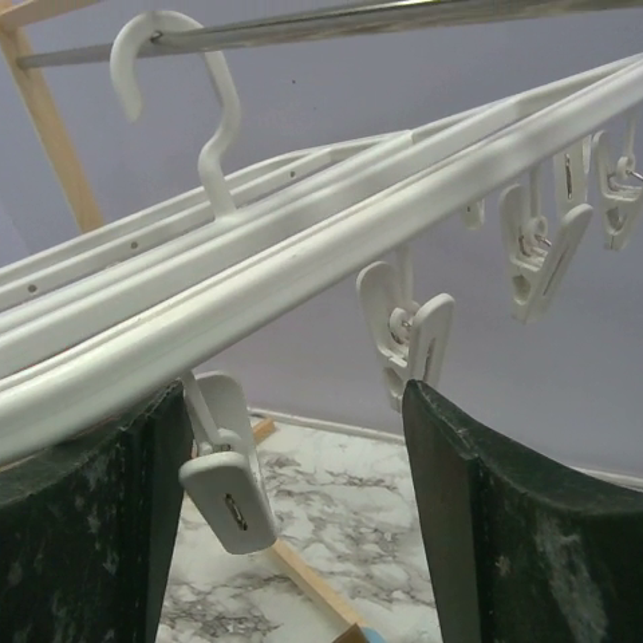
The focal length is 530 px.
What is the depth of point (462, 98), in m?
0.467
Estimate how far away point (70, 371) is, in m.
0.100
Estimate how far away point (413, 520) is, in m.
0.640
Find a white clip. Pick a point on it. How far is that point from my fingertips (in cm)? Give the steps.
Where the fingertips would meet: pixel (295, 394), depth: about 14.9 cm
White clip: pixel (399, 318), depth: about 17.2 cm
Forward = object depth - fingertip depth = 17.2 - 14.9 = 2.3 cm
Right of the fingertips: about 3.3 cm
Down from the fingertips: about -2.2 cm
Total distance = sqrt(forward^2 + right^2 + down^2) = sqrt(2.3^2 + 3.3^2 + (-2.2)^2) = 4.6 cm
